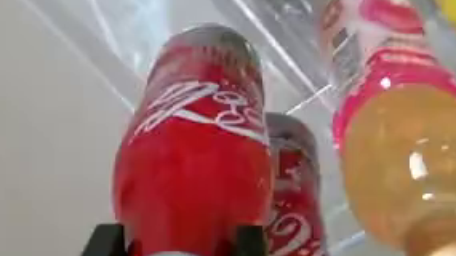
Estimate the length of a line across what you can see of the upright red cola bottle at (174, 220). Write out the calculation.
Actual size: about 4.0 cm
Edges: (115, 218), (264, 225)
Size in pixels = sqrt((264 - 115)^2 + (225 - 218)^2) = 149 px
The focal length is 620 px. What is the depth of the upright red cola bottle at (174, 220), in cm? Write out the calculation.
Distance = focal length * actual size / size in pixels = 620 * 4.0 / 149 = 16.6 cm
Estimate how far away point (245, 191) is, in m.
0.170
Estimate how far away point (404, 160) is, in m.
0.244
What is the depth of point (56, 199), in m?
0.586
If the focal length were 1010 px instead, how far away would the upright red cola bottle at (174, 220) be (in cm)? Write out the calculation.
Distance = focal length * actual size / size in pixels = 1010 * 4.0 / 149 = 27.1 cm
